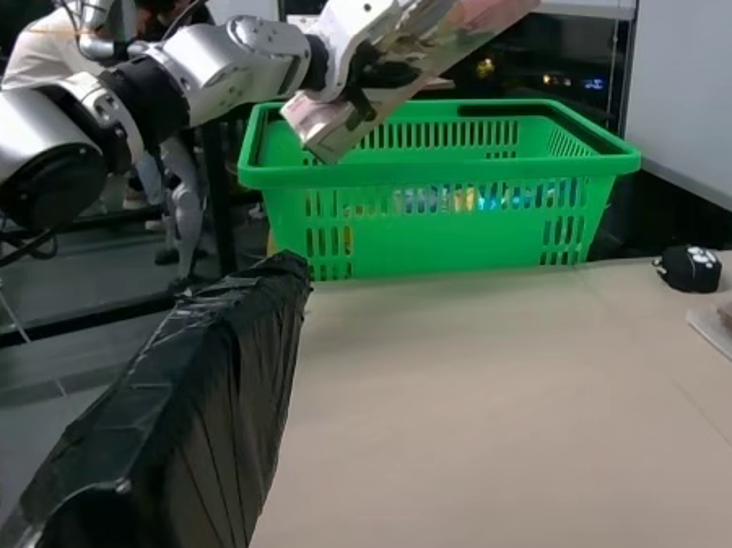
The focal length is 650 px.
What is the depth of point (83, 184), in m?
0.37
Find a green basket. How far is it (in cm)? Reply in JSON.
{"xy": [410, 184], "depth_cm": 59.7}
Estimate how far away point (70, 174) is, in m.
0.36
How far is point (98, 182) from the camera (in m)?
0.38
